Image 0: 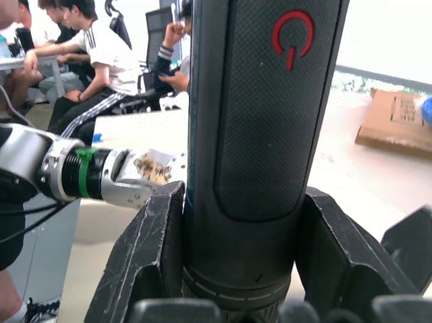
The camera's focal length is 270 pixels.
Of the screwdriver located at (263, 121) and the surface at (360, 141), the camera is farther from the surface at (360, 141).
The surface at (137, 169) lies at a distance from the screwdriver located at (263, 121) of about 21.6 cm.
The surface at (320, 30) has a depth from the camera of 5.6 cm.
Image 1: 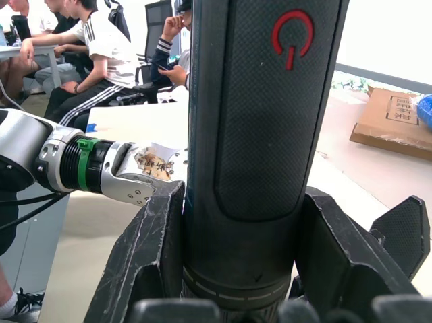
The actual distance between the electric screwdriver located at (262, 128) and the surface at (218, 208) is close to 2.3 cm.
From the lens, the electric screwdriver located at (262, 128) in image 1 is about 6.0 cm away.
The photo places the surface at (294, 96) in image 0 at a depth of 5.9 cm.
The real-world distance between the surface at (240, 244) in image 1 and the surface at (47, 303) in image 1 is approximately 22.0 cm.
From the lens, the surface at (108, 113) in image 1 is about 59.0 cm away.
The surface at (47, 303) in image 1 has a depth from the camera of 20.8 cm.
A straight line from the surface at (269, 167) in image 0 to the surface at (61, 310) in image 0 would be 24.5 cm long.
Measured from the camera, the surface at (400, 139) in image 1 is 44.9 cm away.
